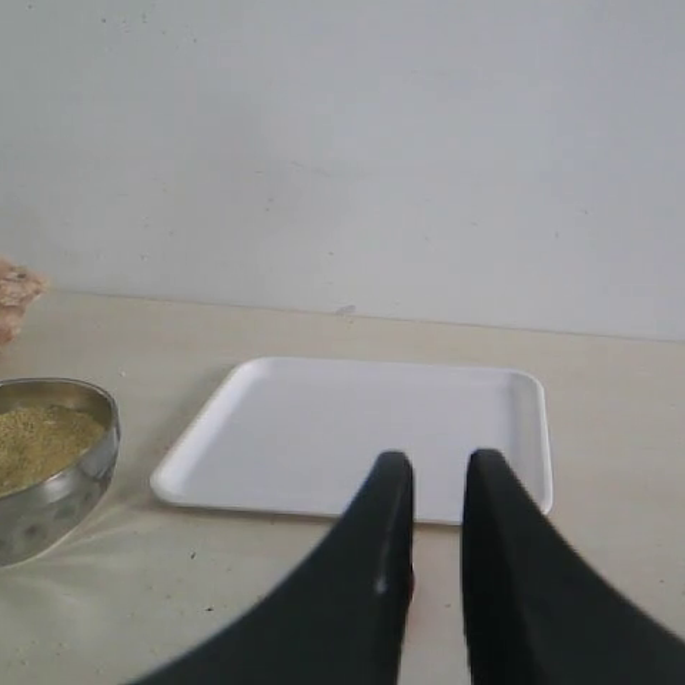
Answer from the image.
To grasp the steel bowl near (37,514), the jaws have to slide left.
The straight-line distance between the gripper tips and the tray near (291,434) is 42.3 cm.
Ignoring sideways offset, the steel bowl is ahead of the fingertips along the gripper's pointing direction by 21.3 cm.
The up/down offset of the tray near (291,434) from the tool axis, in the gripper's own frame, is 19.5 cm down.
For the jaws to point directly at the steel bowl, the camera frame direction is down.
